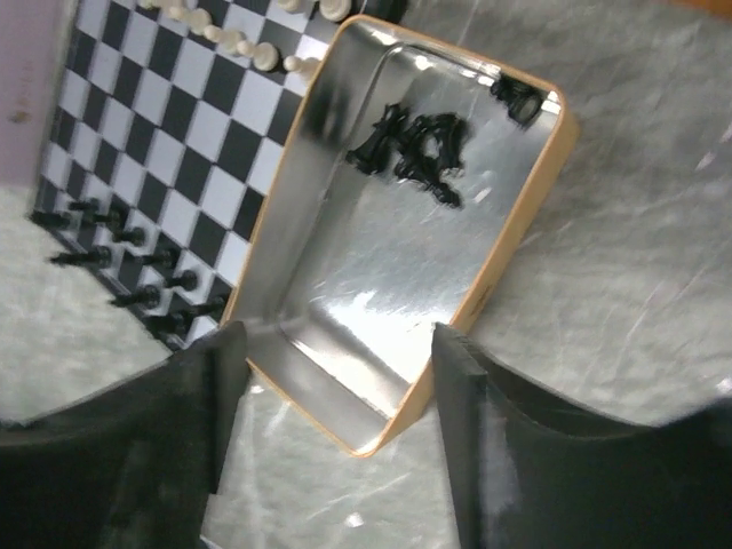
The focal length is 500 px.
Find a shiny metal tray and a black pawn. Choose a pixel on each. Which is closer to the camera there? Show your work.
Shiny metal tray: at (378, 263), depth ~ 28.6 cm
Black pawn: at (144, 297), depth ~ 36.2 cm
Compare the depths: 28.6 < 36.2
Closer to the camera: shiny metal tray
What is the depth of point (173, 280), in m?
0.344
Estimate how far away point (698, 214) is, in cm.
20.9
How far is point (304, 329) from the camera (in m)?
0.317
